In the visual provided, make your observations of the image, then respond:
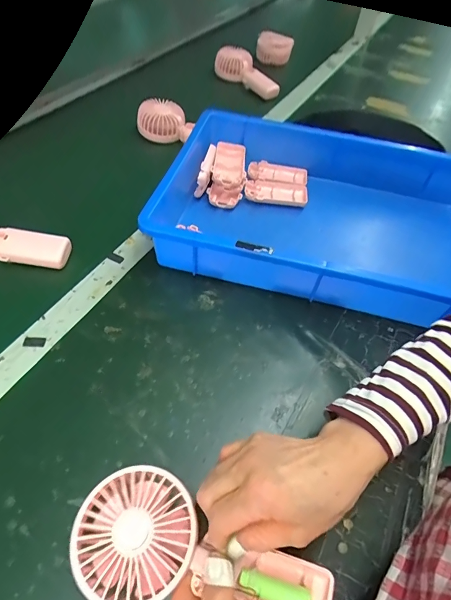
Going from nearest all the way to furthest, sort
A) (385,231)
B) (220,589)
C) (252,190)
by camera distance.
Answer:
(220,589) → (252,190) → (385,231)

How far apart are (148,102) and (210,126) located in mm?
191

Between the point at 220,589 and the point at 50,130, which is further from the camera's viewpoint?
the point at 50,130

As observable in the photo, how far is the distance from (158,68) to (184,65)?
63 millimetres

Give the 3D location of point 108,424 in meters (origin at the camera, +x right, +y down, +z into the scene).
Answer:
(-0.115, 0.121, 0.359)

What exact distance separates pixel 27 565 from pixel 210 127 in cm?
56.8

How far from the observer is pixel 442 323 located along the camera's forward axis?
0.32 meters

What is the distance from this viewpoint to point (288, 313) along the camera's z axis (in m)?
0.46

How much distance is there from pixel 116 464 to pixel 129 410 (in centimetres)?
5.1

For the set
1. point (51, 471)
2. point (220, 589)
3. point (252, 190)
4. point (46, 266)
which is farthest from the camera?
point (252, 190)

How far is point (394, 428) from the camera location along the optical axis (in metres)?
0.26

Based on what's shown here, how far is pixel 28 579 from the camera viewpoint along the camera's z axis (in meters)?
0.28

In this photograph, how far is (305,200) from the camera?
0.56 metres

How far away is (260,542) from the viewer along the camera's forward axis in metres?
0.26

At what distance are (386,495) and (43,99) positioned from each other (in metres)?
0.86

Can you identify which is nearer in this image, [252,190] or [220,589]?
[220,589]

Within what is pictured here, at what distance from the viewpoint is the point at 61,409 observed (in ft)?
1.20

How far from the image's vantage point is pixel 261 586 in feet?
0.84

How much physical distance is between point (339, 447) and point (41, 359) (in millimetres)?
313

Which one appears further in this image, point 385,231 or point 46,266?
point 385,231

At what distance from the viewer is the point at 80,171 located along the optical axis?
0.66 metres

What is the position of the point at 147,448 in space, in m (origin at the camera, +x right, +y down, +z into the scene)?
(-0.074, 0.141, 0.349)

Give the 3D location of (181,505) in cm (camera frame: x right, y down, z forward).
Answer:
(-3.3, 15.5, 27.6)
